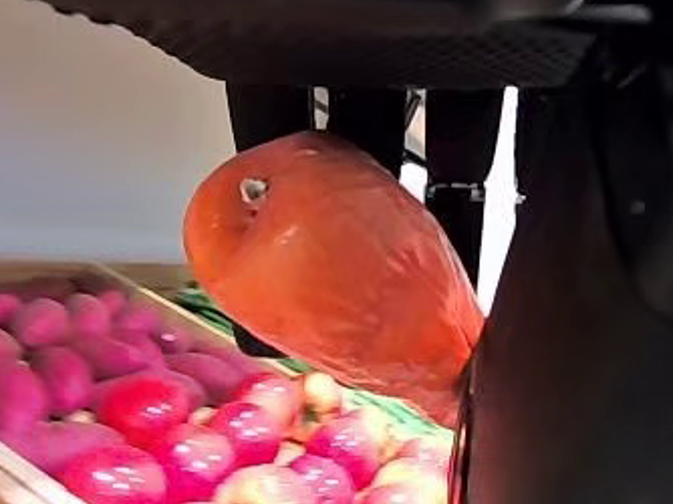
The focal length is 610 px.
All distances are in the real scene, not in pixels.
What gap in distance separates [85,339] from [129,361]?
55mm

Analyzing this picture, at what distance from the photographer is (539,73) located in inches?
2.83

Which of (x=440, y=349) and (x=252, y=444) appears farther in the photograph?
(x=252, y=444)

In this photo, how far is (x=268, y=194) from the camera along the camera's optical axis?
0.328ft

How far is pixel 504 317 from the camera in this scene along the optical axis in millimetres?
71

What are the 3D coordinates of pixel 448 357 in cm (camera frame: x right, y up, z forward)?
(1.8, -1.7, 9.6)

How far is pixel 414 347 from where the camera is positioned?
0.096 m

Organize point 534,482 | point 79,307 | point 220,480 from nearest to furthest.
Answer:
1. point 534,482
2. point 220,480
3. point 79,307

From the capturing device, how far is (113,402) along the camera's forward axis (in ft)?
1.770

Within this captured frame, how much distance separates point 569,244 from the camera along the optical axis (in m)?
0.058

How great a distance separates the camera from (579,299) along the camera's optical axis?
0.192 ft

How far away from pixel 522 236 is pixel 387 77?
0.030 meters

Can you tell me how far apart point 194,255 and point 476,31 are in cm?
6.5

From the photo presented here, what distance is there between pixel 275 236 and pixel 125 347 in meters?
0.568

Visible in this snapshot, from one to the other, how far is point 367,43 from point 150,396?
526mm

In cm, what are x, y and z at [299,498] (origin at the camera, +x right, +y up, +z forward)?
(-2.5, -18.1, 45.6)

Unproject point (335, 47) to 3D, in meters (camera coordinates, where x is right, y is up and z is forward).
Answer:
(0.000, 0.025, 0.075)

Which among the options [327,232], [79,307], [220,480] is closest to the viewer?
[327,232]

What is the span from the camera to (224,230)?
10.3 cm

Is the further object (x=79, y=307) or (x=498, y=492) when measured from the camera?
(x=79, y=307)

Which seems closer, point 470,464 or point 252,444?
point 470,464

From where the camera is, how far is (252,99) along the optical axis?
11.8 centimetres
